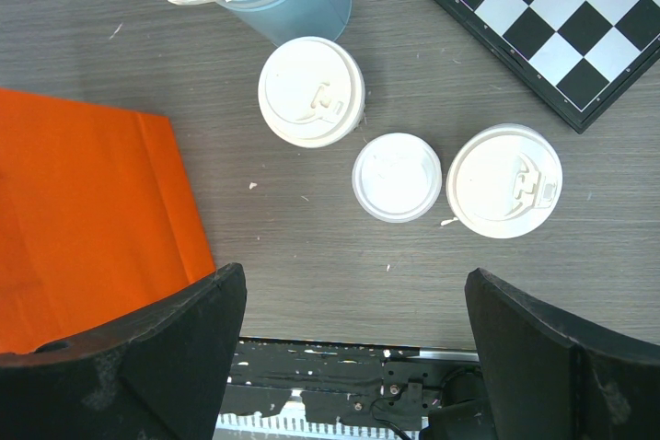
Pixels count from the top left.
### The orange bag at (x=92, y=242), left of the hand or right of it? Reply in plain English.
Relative to the gripper, the orange bag at (x=92, y=242) is on the left.

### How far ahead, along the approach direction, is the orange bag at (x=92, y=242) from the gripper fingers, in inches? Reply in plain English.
The fingertips would come level with the orange bag at (x=92, y=242) after a forward move of 4.6 inches.

